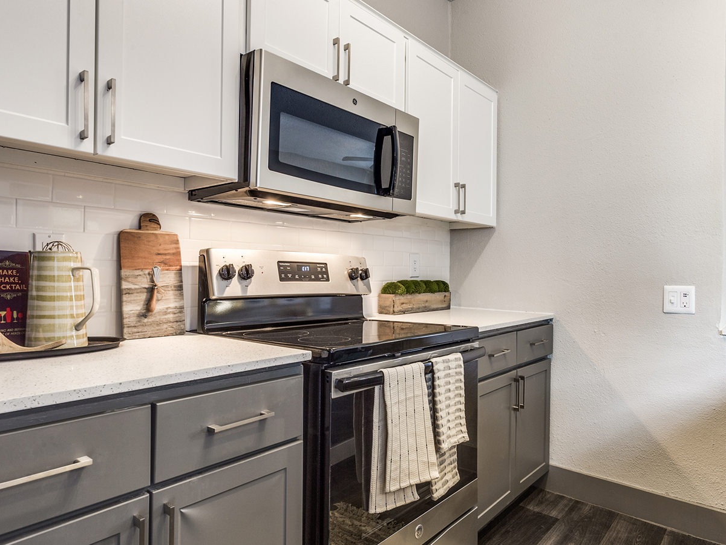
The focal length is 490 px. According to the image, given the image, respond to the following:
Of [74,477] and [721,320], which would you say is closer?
[74,477]

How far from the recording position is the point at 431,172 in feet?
7.54

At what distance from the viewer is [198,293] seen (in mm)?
1793

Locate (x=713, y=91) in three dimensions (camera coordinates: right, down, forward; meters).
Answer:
(1.56, -0.80, 2.05)

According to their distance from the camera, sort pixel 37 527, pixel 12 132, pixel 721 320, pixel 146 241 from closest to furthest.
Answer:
1. pixel 37 527
2. pixel 12 132
3. pixel 146 241
4. pixel 721 320

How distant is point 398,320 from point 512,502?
103 cm

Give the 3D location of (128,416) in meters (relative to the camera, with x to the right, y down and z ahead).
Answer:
(-0.45, 0.28, 0.99)

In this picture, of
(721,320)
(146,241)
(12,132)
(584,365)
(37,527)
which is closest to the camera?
(37,527)

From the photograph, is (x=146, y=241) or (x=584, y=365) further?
(x=584, y=365)

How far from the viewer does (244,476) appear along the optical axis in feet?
3.85

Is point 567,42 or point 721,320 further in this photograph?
point 567,42

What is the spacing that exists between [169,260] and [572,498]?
7.18 feet

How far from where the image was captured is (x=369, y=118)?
194 centimetres

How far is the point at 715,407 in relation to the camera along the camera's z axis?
6.63 feet

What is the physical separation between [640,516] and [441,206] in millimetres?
1731

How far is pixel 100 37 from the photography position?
1.27 meters

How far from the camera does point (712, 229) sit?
204cm

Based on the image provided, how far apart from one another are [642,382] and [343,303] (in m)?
1.46

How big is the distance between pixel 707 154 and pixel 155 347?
2322 millimetres

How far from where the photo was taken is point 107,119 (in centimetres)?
128

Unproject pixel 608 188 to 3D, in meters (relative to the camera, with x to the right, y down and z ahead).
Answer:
(1.22, -0.42, 2.35)

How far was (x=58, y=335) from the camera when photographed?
1.32 metres

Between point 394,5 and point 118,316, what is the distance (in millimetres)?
2062
